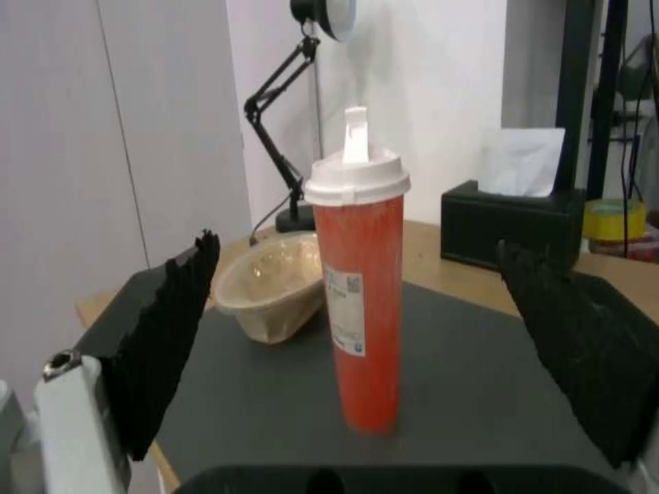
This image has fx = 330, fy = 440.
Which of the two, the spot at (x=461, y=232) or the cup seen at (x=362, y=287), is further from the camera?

The spot at (x=461, y=232)

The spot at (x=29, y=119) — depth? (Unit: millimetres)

848mm

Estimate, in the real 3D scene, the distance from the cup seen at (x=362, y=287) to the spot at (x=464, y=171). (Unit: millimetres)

563mm

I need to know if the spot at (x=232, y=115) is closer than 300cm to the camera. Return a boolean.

True

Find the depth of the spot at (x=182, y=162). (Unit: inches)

44.4in

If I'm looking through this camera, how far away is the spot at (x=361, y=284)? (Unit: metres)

0.266m

